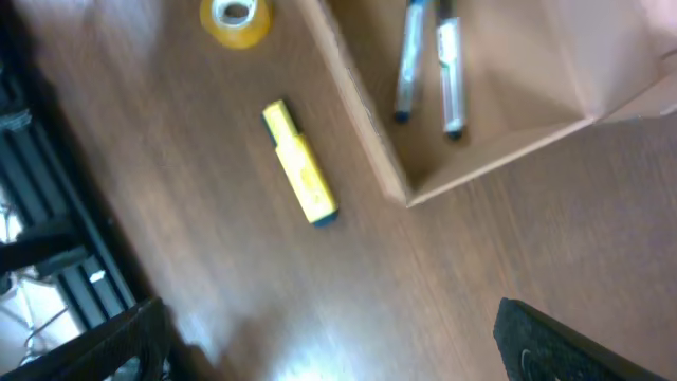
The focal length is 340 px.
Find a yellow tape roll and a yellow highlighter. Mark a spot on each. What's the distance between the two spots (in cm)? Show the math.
Yellow tape roll: pixel (236, 19), depth ~ 30.4 cm
Yellow highlighter: pixel (299, 164), depth ~ 30.6 cm
Offset in the image plane ~ 14.1 cm
Depth offset = 30.6 - 30.4 = 0.2 cm
Total distance = sqrt(offset in the image plane**2 + depth offset**2) = sqrt(14.1**2 + 0.2**2) = 14.1 cm
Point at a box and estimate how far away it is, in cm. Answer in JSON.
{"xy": [563, 59], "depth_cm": 23.1}
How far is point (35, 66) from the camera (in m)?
0.314
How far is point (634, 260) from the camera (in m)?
0.331
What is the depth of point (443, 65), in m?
0.310
